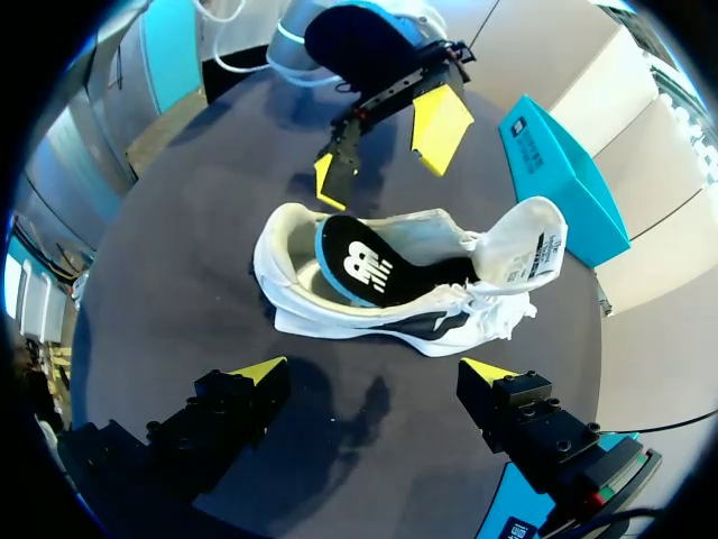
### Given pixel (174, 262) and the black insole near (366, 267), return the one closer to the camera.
Pretty sure it's the black insole near (366, 267).

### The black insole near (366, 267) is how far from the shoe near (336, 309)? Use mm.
The distance is about 33 millimetres.

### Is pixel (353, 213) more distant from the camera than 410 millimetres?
no

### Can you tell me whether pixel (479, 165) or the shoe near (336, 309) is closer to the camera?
The shoe near (336, 309) is nearer.

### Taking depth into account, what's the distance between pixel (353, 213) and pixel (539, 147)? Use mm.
Estimated: 398 millimetres.

